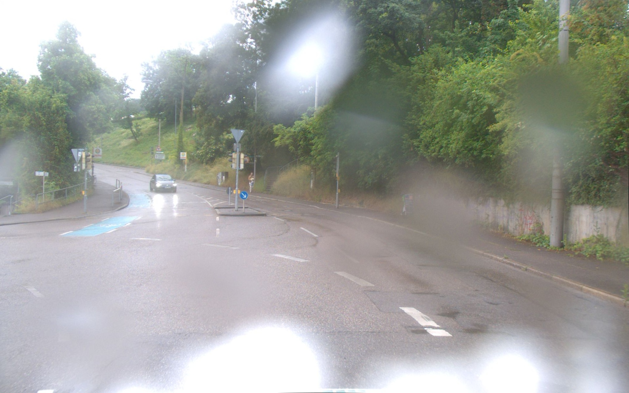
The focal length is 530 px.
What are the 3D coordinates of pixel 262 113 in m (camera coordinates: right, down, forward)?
(-5.48, -7.33, 50.81)

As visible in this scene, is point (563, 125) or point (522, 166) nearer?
point (563, 125)

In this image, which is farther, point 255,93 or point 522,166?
point 255,93

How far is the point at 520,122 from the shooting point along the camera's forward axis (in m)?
15.0

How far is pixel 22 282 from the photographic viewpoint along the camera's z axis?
30.8 feet

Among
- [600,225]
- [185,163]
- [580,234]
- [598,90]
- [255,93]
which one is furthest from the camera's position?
[185,163]

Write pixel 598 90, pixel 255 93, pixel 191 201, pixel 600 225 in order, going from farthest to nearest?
pixel 255 93
pixel 191 201
pixel 600 225
pixel 598 90

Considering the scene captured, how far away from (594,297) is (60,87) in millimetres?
34542

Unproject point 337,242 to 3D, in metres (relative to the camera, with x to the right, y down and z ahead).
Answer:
(0.52, 1.38, 15.62)

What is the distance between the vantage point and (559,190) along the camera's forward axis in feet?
46.5

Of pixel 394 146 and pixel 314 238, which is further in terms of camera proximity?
pixel 394 146

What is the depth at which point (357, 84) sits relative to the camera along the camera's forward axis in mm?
31340

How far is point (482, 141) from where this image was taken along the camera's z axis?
18.2 metres

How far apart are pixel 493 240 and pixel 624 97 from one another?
594cm

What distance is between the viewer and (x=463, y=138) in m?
18.5

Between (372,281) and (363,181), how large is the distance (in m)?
23.6

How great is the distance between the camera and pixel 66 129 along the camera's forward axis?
107 ft

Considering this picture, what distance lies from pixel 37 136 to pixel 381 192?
2113cm

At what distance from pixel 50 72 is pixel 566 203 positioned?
34.2m

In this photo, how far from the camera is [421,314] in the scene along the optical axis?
22.7ft

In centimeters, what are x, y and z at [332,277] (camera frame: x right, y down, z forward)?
(23, 147, 966)

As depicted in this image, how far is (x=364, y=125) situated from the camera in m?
26.0

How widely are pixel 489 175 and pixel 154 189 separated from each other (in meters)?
33.3
